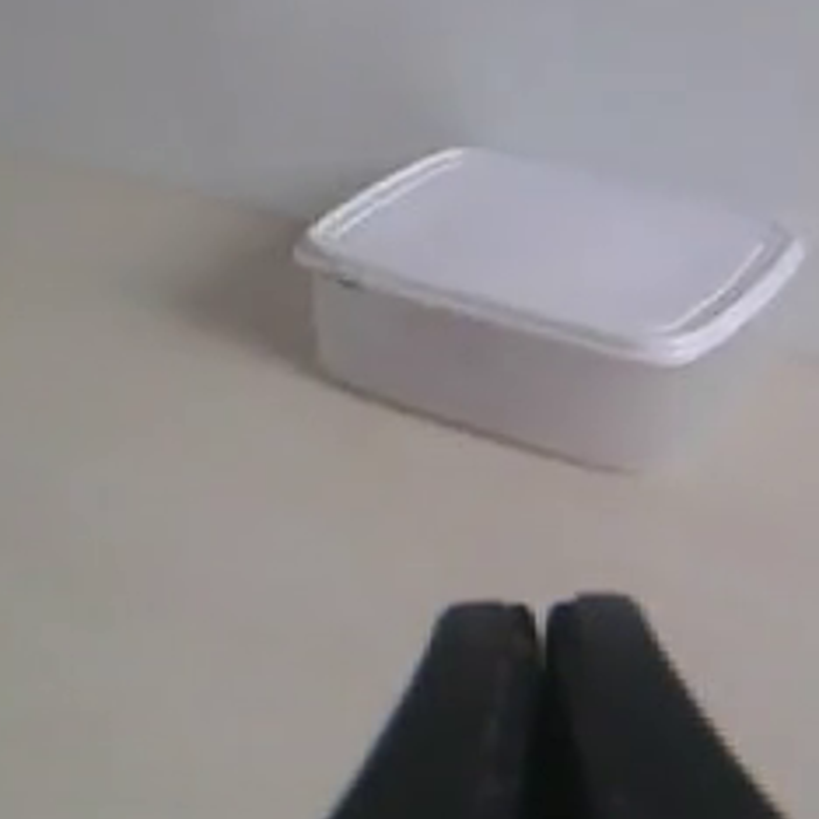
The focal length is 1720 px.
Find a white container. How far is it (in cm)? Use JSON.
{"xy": [551, 302], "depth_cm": 65.6}
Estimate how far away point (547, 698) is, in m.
0.100
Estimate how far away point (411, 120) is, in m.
0.806
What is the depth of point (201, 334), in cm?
76.5
